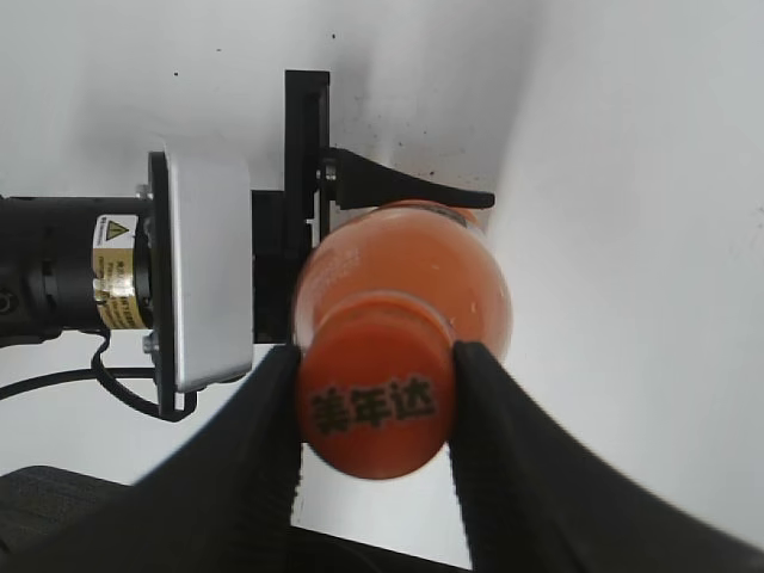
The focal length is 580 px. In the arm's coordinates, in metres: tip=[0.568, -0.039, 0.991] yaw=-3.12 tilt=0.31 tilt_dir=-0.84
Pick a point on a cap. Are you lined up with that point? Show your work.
Cap: at (376, 400)
Going straight down, the gripper lands at: (379, 386)
Gap right in the image ≈ 0.004 m
Gap up in the image ≈ 0.007 m (as if seen from straight overhead; perspective puts the point's pixel below the landing spot)
Image right, in the arm's axes = (cos(yaw), sin(yaw)) = (cos(-3.12), sin(-3.12)) = (-1.000, -0.022)
Image up, in the arm's axes = (-sin(yaw), cos(yaw)) = (0.022, -1.000)
Move = gap right × image right + gap up × image up = 0.004 × (-1.000, -0.022) + 0.007 × (0.022, -1.000) = (-0.004, -0.007) m
Target = tip + move = (0.568, -0.039) + (-0.004, -0.007) = (0.564, -0.046) m
Distance to move = √((-0.004)² + (-0.007)²) = 0.008 m
Lined up (within 0.02 m)? 0.008 < 0.02, so yes
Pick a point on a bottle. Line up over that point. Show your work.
Bottle: at (466, 288)
Going straight down, the gripper lands at: (379, 386)
Gap right in the image ≈ 0.016 m
Gap up in the image ≈ 0.016 m
Image right, in the arm's axes = (cos(yaw), sin(yaw)) = (cos(-3.12), sin(-3.12)) = (-1.000, -0.022)
Image up, in the arm's axes = (-sin(yaw), cos(yaw)) = (0.022, -1.000)
Move = gap right × image right + gap up × image up = 0.016 × (-1.000, -0.022) + 0.016 × (0.022, -1.000) = (-0.016, -0.016) m
Target = tip + move = (0.568, -0.039) + (-0.016, -0.016) = (0.552, -0.055) m
Distance to move = √((-0.016)² + (-0.016)²) = 0.023 m
Already lined up (within 0.02 m)? 0.023 ≥ 0.02, so no
